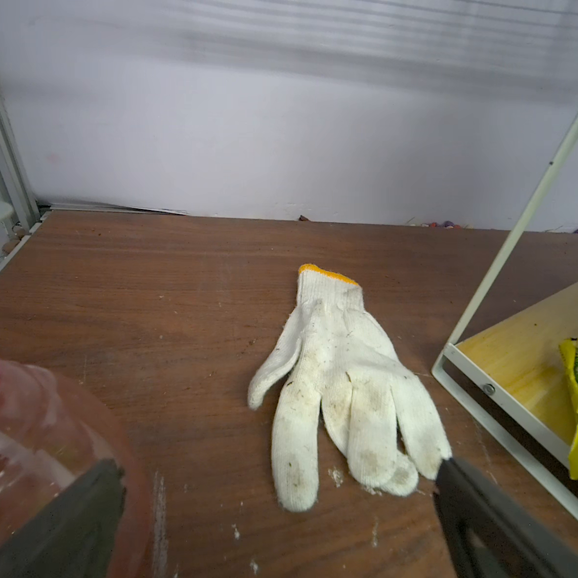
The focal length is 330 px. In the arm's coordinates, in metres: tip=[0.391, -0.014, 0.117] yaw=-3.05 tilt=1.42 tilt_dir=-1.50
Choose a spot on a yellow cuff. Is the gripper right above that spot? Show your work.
Yellow cuff: pixel (329, 274)
Spot straight below the gripper: below the picture
Error right in the picture ≈ 0.063 m
Error up in the picture ≈ 0.225 m
Picture right, in the arm's axes = (cos(yaw), sin(yaw)) = (cos(-3.05), sin(-3.05)) = (-0.996, -0.091)
Picture up, in the arm's axes = (-sin(yaw), cos(yaw)) = (0.091, -0.996)
Move = error right × picture right + error up × picture up = 0.063 × (-0.996, -0.091) + 0.225 × (0.091, -0.996) = (-0.042, -0.230) m
Target = tip + move = (0.391, -0.014) + (-0.042, -0.230) = (0.349, -0.244) m
Length of the move = √((-0.042)² + (-0.230)²) = 0.234 m
Lined up (within 0.02 m)? 0.234 ≥ 0.02, so no
